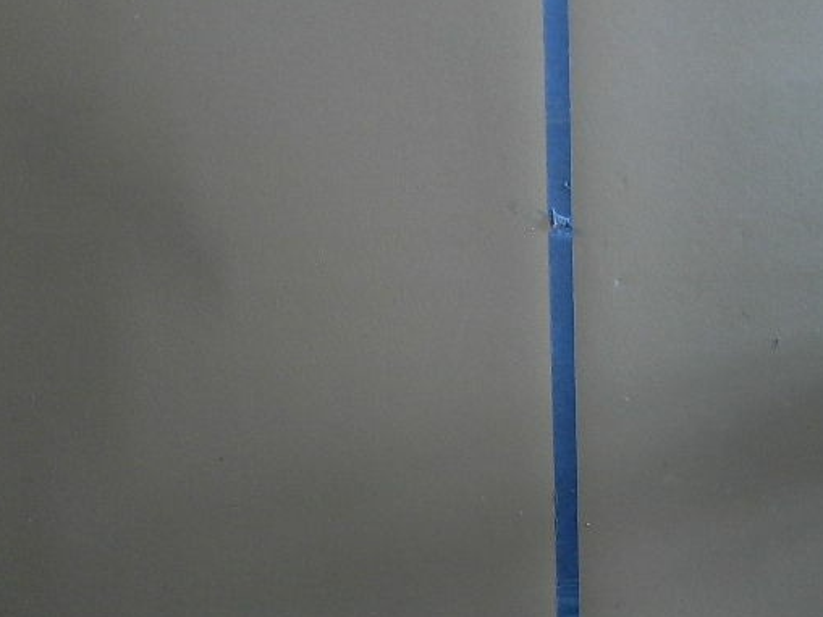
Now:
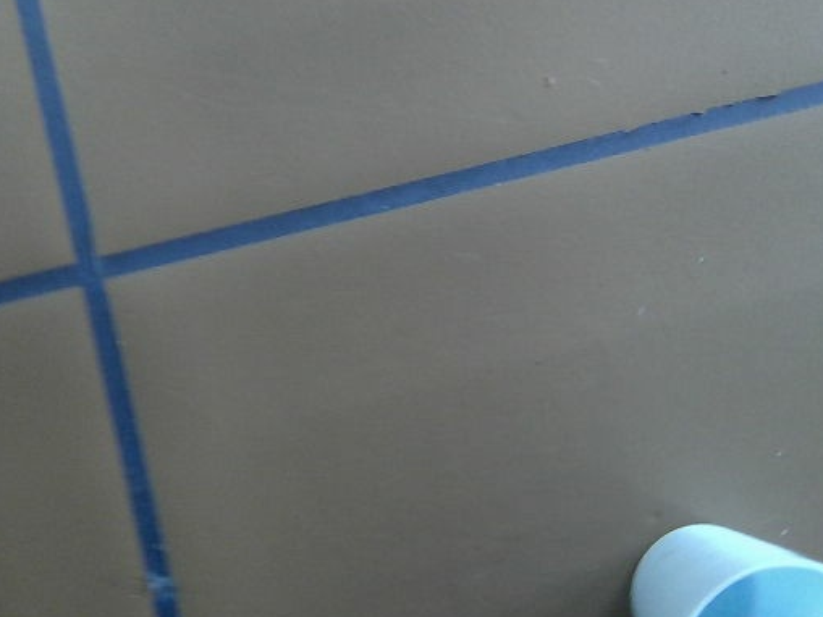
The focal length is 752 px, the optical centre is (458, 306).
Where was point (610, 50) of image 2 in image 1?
out of view
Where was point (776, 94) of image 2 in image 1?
out of view
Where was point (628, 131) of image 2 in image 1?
out of view
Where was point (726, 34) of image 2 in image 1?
out of view
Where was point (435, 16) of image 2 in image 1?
out of view
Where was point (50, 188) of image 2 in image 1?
out of view
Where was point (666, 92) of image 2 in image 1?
out of view
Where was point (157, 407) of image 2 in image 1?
[596, 40]
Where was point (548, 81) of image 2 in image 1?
out of view
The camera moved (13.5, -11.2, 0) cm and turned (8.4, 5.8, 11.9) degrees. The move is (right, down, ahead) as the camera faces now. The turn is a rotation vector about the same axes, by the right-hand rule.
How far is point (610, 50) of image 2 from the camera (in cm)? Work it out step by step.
In image 1: out of view, so can't triangulate
Depth ≈ 33.5 cm
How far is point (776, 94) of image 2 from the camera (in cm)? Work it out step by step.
In image 1: out of view, so can't triangulate
Depth ≈ 33.8 cm
